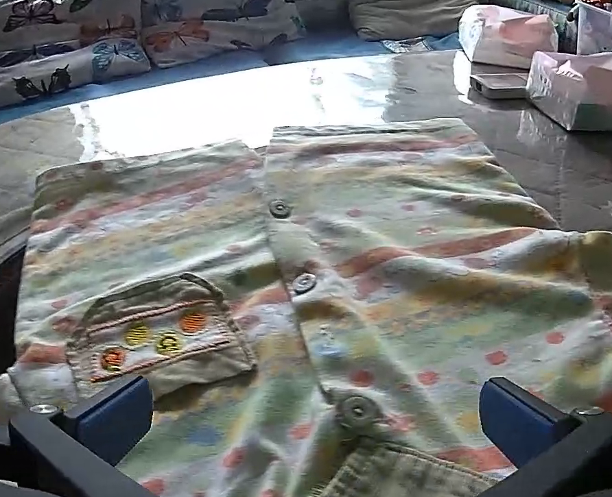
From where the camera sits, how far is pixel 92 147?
0.398 m

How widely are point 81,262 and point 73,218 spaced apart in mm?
50

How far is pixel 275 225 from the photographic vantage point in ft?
0.982

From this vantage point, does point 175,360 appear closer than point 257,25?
Yes

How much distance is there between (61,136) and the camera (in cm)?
42.2

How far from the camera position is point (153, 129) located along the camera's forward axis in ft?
1.375

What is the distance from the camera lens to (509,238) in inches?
11.08

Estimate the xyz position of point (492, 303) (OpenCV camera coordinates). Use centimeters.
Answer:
(9.2, 2.7, 24.0)

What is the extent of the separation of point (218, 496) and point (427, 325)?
0.405 ft

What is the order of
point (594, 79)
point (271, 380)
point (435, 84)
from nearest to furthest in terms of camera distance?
point (271, 380) < point (594, 79) < point (435, 84)

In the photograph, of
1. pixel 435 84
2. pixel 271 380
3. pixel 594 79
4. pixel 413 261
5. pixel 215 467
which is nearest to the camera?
pixel 215 467

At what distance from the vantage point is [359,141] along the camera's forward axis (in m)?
0.380

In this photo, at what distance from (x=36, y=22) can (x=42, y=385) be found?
1710 millimetres

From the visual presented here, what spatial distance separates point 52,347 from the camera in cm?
22.1

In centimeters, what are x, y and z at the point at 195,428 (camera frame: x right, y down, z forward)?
(-4.5, 7.3, 19.5)

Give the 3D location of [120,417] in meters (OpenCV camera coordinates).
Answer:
(-0.046, 0.041, 0.115)

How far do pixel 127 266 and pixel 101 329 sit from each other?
0.169 feet

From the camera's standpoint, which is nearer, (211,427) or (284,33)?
(211,427)

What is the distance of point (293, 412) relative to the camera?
0.630ft

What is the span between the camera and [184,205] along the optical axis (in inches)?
12.81

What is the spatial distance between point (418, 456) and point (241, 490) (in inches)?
2.57

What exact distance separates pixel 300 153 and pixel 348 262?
4.72 inches

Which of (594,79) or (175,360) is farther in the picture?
(594,79)
